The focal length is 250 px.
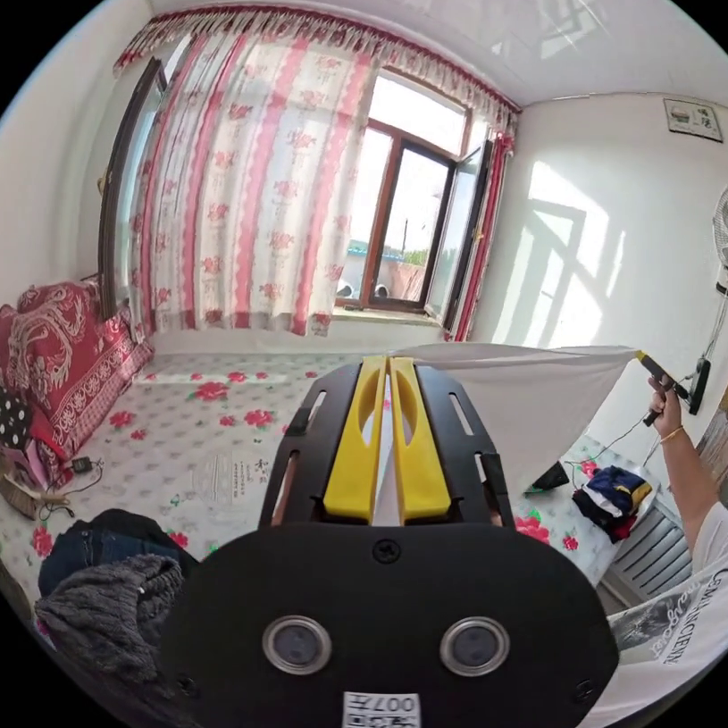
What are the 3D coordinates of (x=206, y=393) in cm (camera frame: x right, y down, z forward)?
(-76.6, 14.4, 109.1)

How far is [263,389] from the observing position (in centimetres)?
121.9

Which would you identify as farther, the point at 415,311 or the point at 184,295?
the point at 415,311

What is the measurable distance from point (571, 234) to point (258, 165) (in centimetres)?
178.3

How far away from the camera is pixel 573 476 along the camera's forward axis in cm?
83.0

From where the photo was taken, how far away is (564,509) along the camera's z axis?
0.685 metres

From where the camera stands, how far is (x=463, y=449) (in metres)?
0.073

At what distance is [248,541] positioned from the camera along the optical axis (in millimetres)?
49

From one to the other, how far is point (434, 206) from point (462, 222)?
0.276 meters

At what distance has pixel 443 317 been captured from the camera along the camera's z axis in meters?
1.454

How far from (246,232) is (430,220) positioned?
4.203 ft

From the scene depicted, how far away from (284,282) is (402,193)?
1013mm

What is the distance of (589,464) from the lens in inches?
34.70

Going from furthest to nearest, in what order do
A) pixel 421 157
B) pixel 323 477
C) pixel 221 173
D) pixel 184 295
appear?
1. pixel 421 157
2. pixel 184 295
3. pixel 221 173
4. pixel 323 477

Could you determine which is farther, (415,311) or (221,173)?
(415,311)

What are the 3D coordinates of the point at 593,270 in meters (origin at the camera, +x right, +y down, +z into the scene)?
(1.263, -0.524, 0.950)

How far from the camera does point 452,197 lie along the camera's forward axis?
1527mm

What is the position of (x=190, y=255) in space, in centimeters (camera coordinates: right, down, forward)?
(-91.5, -54.3, 106.5)

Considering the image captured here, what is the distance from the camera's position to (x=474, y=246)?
4.091 feet

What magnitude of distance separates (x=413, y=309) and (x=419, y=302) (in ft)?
0.294

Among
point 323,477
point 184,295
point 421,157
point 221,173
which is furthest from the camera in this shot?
point 421,157

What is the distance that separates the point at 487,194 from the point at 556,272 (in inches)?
25.17
